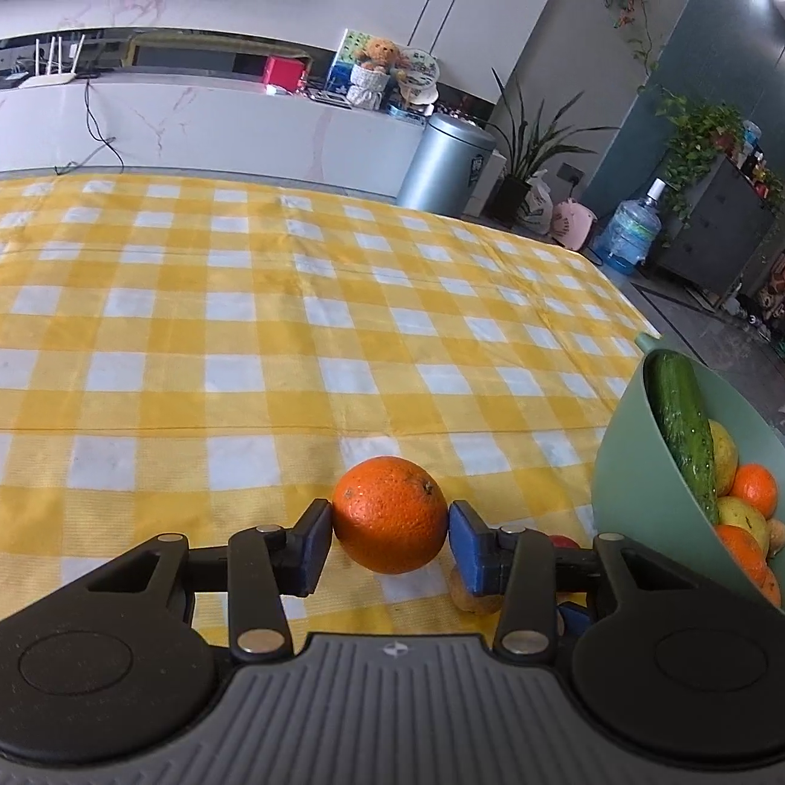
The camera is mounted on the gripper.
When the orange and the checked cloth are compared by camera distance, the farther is the checked cloth.
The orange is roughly 38 millimetres across.
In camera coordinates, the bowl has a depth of 192 millimetres.
